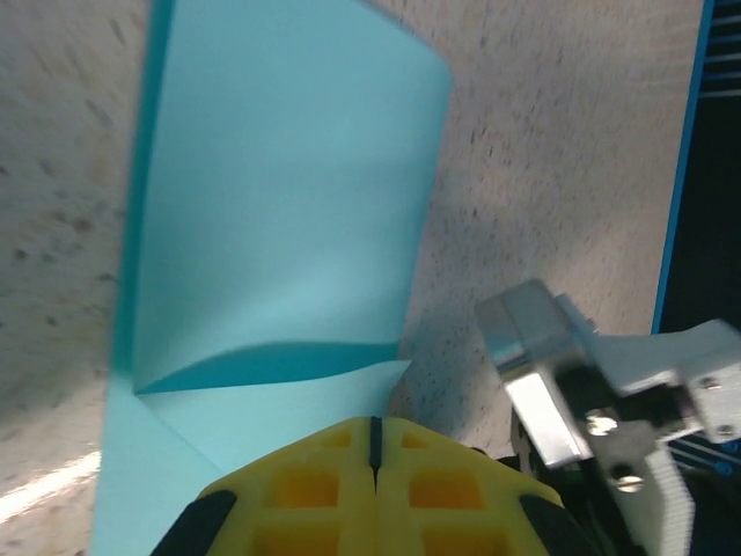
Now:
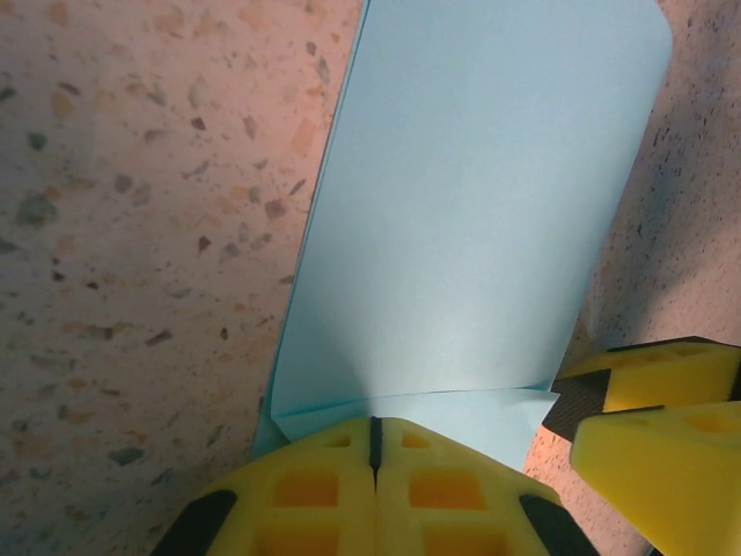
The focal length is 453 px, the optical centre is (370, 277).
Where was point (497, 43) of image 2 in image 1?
[273, 82]
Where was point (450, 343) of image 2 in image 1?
[281, 320]
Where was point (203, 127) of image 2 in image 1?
[4, 170]
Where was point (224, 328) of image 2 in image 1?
[50, 316]
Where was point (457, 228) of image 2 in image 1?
[266, 227]
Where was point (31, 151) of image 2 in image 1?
out of view
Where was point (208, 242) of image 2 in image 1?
[25, 253]
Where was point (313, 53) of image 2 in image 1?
[95, 109]
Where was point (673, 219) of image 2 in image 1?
[512, 203]
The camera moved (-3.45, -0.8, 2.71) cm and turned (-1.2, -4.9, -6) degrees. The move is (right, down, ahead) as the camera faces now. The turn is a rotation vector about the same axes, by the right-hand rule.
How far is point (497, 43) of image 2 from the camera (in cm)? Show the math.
In image 1: (273, 82)
Lens distortion: small
Corrected for the turn = (273, 82) rotated by (1.2, 4.9, 6) degrees = (333, 66)
Disparity in x = 333 − 497 = -164 px
Pixels from centre = 333 − 370 = -37 px
Depth = (focal length × move right − pixels from centre × move ahead) ÷ disparity = (453 × (-3.45) − (-37) × 2.71) ÷ (-164) = (-1562.85 − (-100.27)) ÷ (-164) = -1462.58 ÷ (-164) = 8.9 cm
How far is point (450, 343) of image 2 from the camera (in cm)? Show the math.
In image 1: (281, 320)
Lens distortion: small
Corrected for the turn = (281, 320) rotated by (1.2, 4.9, 6) degrees = (317, 303)
Disparity in x = 317 − 450 = -133 px
Pixels from centre = 317 − 370 = -53 px
Depth = (focal length × move right − pixels from centre × move ahead) ÷ disparity = (453 × (-3.45) − (-53) × 2.71) ÷ (-133) = (-1562.85 − (-143.63)) ÷ (-133) = -1419.22 ÷ (-133) = 10.7 cm
